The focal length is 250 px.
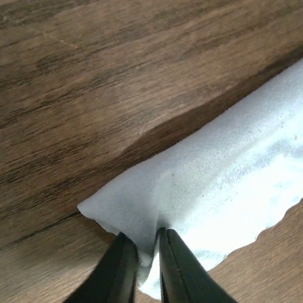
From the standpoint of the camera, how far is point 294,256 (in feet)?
0.434

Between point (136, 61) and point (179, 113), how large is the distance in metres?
0.022

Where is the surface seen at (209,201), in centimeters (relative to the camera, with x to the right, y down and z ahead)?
(2.2, 1.9, 9.5)

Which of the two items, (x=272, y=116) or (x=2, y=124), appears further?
(x=272, y=116)

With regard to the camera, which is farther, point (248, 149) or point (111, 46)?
point (248, 149)

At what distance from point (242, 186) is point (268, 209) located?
0.073 ft

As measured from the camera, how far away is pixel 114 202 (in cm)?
8.2

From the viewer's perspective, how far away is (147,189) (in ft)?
0.273

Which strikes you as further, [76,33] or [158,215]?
[158,215]

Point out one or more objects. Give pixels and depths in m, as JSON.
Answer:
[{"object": "cloth", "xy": [245, 170], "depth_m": 0.095}]

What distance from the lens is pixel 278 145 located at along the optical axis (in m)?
0.096

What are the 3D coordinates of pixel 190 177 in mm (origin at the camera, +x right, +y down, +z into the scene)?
(14, 9, 88)

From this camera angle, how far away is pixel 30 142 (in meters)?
0.073

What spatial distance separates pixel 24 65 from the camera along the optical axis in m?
0.066

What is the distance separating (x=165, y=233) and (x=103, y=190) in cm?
2.6

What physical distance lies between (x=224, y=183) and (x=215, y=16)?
5.7cm

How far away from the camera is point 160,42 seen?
0.075 metres

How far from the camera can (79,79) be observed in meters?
0.071
